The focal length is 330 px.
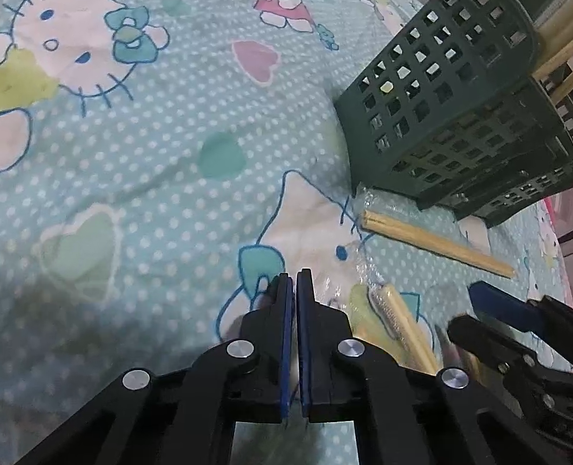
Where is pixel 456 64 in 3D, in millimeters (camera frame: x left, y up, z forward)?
(-74, 71, 116)

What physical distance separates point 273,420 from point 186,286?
5.3cm

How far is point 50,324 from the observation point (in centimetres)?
7.8

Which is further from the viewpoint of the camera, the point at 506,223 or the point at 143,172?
the point at 506,223

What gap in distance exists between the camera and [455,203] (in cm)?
20.8

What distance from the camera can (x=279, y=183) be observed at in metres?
0.141

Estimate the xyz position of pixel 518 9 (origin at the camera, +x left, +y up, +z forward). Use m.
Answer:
(-0.092, 0.085, 0.083)

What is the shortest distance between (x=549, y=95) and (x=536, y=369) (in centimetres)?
21.0

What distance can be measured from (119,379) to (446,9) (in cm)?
19.0

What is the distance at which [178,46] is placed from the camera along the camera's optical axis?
13.8 cm

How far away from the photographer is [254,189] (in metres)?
0.133

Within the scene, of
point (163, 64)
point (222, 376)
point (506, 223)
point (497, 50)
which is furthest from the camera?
point (506, 223)

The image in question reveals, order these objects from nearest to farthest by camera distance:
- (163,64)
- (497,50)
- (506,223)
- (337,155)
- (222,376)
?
(222,376) < (497,50) < (163,64) < (337,155) < (506,223)

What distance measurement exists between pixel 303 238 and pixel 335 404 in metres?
0.079

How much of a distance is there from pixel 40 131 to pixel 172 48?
0.077 m

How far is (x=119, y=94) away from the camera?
0.114 meters

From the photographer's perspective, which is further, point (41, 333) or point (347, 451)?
point (347, 451)

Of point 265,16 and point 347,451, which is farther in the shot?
point 265,16

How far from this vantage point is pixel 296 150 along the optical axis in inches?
6.06

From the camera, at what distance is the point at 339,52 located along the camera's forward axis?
0.214 m

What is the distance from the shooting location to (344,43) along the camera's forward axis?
226 millimetres

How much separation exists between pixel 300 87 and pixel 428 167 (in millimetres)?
83

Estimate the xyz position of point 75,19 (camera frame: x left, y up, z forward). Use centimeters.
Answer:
(10.3, 10.0, 11.0)
